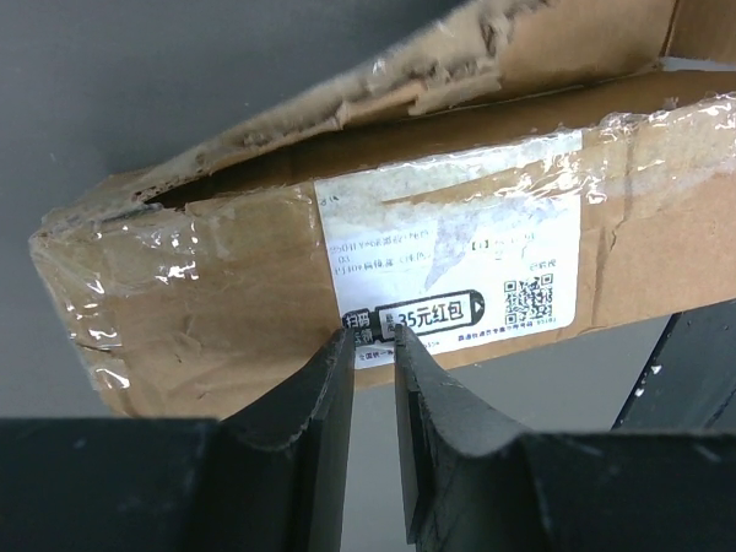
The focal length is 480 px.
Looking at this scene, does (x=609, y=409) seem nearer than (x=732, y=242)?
No

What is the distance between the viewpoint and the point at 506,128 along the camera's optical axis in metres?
0.137

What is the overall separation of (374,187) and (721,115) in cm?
10.0

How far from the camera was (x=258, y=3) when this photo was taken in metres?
0.169

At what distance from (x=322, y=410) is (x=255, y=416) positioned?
0.011 meters

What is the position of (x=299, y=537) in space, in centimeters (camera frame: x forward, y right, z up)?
(6.5, -0.9, -3.6)

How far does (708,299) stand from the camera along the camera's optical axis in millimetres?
161

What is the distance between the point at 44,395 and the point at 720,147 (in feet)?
0.908

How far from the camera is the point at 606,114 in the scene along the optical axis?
0.441 feet

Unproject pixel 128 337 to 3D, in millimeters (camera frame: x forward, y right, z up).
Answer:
(131, -66, -17)

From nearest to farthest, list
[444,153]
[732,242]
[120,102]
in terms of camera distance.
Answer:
[444,153], [732,242], [120,102]

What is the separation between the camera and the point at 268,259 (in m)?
0.130

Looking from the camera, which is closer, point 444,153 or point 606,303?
point 444,153

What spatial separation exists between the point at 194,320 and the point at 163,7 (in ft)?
0.368

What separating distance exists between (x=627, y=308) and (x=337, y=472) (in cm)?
11.5

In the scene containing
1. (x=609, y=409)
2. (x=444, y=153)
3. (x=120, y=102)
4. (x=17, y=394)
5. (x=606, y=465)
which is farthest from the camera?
(x=609, y=409)

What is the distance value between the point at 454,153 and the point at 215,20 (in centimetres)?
10.6

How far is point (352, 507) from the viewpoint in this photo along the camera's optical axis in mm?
277

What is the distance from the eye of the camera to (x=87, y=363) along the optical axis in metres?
0.131

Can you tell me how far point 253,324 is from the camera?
0.138 m

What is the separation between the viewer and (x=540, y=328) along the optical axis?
0.513ft

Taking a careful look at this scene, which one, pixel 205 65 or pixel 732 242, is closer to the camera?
pixel 732 242

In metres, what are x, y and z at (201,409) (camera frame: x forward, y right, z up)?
(0.145, -0.051, -0.040)
